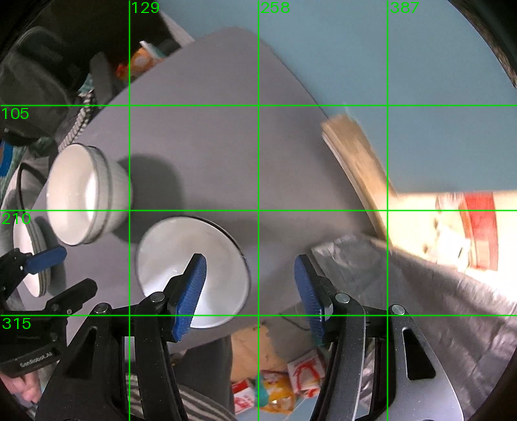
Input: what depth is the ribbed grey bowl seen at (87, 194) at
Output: 5.4 in.
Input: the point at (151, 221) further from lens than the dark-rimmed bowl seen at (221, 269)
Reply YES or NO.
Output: YES
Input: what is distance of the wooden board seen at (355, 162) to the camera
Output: Maybe 6.9 in.
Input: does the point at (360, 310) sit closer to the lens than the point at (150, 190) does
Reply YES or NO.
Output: YES
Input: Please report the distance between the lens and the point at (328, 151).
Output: The point at (328, 151) sits about 8.5 in away.
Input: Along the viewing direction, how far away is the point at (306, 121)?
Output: 8.5 in from the camera.
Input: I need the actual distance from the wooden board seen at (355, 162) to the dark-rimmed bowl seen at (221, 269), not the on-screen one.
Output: It comes to 6.5 in.
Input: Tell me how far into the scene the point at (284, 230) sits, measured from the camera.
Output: About 8.7 in.
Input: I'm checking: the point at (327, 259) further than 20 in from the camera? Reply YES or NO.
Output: NO
